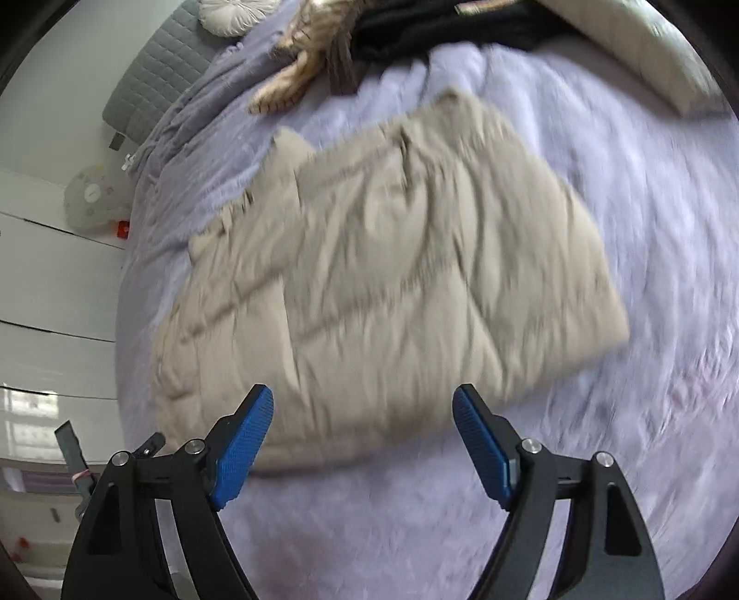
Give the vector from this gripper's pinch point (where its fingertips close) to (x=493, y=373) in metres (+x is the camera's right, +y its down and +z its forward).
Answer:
(0.077, -0.002, 0.026)

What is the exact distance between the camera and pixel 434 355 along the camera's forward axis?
0.168m

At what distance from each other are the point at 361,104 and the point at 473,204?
0.862 ft

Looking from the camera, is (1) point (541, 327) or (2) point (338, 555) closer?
(1) point (541, 327)

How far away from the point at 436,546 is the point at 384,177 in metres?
0.305

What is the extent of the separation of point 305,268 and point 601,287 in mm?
208

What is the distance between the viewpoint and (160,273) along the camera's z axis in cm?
58.5

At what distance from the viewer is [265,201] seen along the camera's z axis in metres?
0.265

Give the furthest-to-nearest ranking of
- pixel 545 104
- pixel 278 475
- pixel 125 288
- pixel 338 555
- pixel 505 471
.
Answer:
pixel 125 288, pixel 278 475, pixel 338 555, pixel 545 104, pixel 505 471

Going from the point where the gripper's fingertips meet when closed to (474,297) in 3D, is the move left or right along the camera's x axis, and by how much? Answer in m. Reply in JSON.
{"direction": "right", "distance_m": 0.067}

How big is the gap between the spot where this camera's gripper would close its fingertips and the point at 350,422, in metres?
0.076

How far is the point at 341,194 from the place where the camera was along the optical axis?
217mm

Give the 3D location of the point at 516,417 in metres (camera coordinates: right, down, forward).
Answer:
(0.110, 0.073, 0.174)

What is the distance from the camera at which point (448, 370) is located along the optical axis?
165 millimetres

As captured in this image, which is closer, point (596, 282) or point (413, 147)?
point (596, 282)

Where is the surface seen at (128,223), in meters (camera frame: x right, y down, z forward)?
(-1.790, -0.704, 1.543)

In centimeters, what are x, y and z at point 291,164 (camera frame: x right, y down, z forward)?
(-7.2, -15.2, 25.2)

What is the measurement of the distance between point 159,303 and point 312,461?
569mm

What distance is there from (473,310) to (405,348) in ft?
0.157

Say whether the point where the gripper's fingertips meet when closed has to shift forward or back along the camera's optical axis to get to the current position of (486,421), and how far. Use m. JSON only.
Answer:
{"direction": "back", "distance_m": 0.045}

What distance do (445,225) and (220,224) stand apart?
0.299 metres

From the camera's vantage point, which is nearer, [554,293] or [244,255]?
[554,293]

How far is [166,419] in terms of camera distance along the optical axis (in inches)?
13.03

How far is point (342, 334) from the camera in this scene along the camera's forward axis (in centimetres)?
19.6

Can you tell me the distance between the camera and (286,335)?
22.2 centimetres

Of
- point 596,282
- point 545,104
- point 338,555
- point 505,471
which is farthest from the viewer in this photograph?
point 338,555

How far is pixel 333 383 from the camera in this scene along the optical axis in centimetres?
19.4
